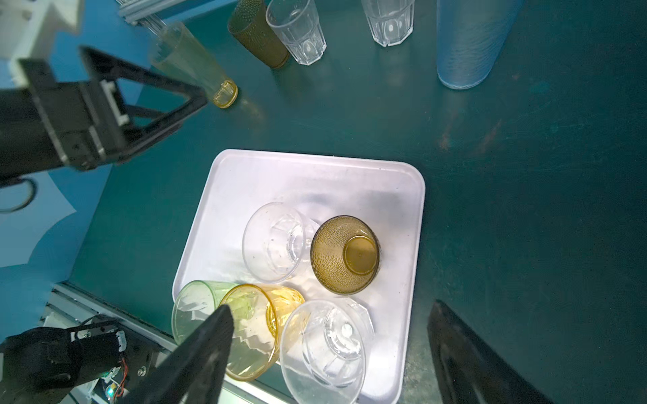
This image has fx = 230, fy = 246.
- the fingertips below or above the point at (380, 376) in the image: Above.
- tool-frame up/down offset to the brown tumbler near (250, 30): Up 13 cm.
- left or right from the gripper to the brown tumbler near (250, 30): Left.
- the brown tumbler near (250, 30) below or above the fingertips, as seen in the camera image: Above.
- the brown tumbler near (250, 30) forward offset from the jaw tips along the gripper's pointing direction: 39 cm.
